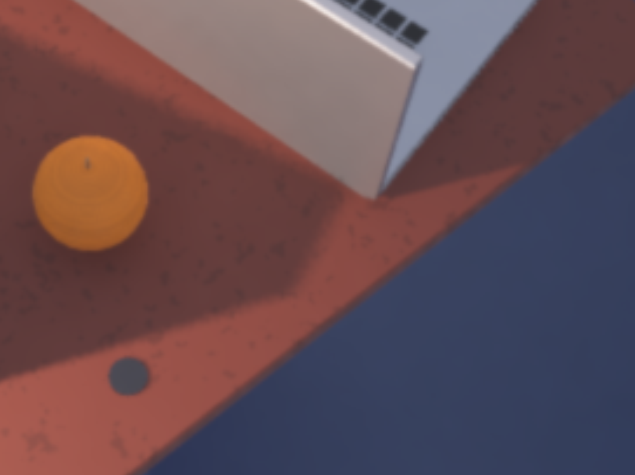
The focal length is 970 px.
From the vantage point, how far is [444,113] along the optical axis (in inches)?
28.69

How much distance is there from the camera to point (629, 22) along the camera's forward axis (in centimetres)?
80.4

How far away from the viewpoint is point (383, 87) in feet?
1.703

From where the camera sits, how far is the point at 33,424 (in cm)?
59.2

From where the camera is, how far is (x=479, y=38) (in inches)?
29.94
